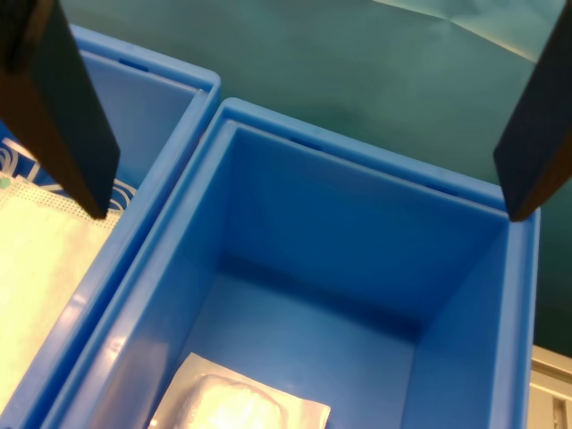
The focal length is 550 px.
**Question:** distance camera the point at column 137, row 264
A. 4.3 in B. 8.5 in
**Answer:** B

**Question:** distance from camera to the point at column 354, row 393?
A. 27.0 in B. 119.1 in C. 12.9 in D. 56.8 in
**Answer:** C

**Question:** between the point at column 303, row 402 and the point at column 231, row 72 which is further from camera
A. the point at column 231, row 72 B. the point at column 303, row 402
**Answer:** A

**Question:** depth of the point at column 283, row 214
A. 6.0 in B. 12.4 in
**Answer:** B

**Question:** If I'm looking through this camera, how far away is the point at column 194, row 250?
A. 10.4 in B. 21.0 in
**Answer:** A

**Question:** how far away is the point at column 42, row 175 from the point at column 231, row 72
A. 3.1 in B. 1.7 in C. 0.9 in D. 5.9 in
**Answer:** D

